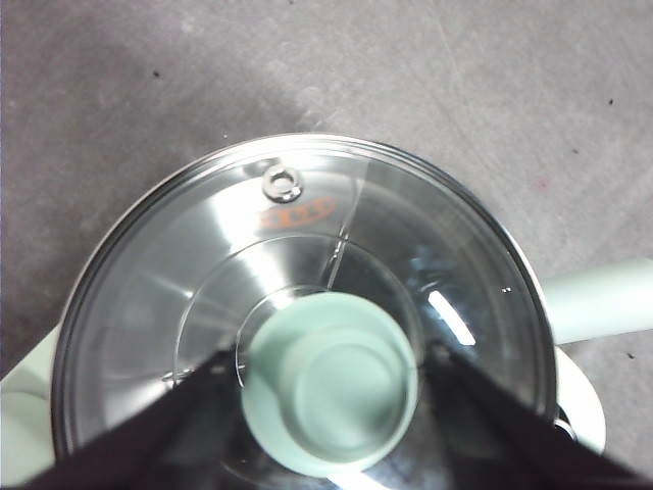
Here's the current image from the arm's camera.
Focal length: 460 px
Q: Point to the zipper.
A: I can't tell, because I don't see any zipper.
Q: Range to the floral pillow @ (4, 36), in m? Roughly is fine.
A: This photo doesn't show any floral pillow.
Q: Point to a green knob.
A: (333, 382)
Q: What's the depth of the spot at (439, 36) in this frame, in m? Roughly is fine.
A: 0.33 metres
